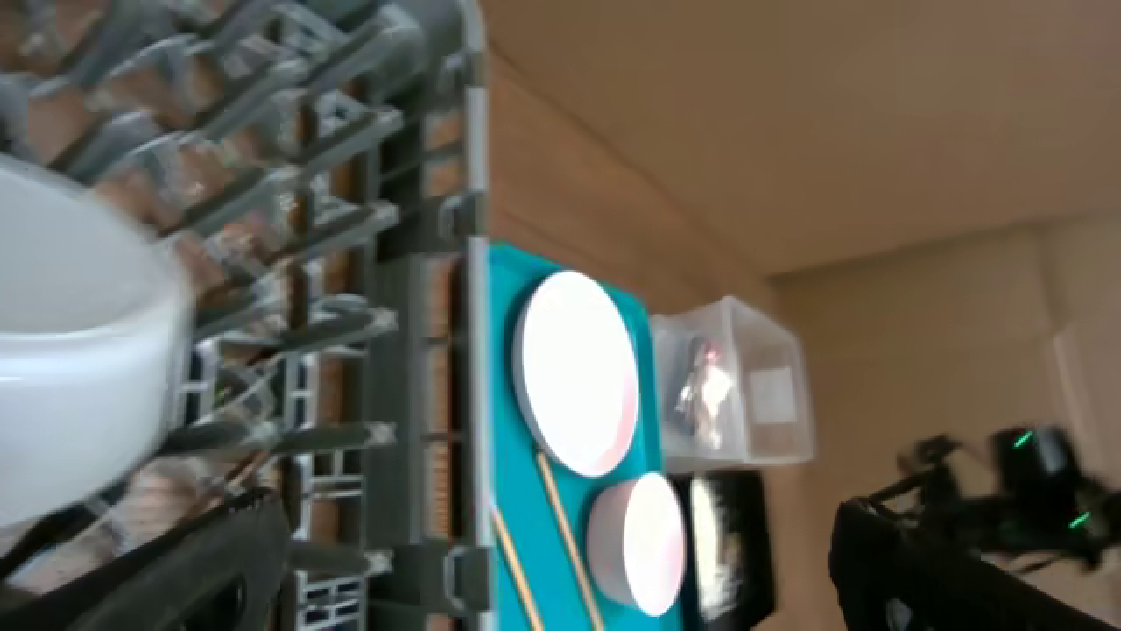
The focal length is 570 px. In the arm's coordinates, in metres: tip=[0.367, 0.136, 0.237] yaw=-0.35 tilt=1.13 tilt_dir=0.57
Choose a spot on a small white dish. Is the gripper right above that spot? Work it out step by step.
Small white dish: at (573, 368)
Going straight down, the gripper lands at: (113, 515)
Error right in the picture ~ 0.335 m
Error up in the picture ~ 0.136 m
Picture right, in the arm's axes = (cos(yaw), sin(yaw)) = (cos(-0.35), sin(-0.35)) = (0.939, -0.343)
Picture up, in the arm's axes = (-sin(yaw), cos(yaw)) = (0.343, 0.939)
Move = error right * picture right + error up * picture up = 0.335 * (0.939, -0.343) + 0.136 * (0.343, 0.939) = (0.361, 0.013) m
New position = tip + move = (0.367, 0.136) + (0.361, 0.013) = (0.728, 0.149) m
Distance to move = sqrt(0.361**2 + 0.013**2) = 0.361 m
Lined up (within 0.02 m)? 0.361 >= 0.02, so no
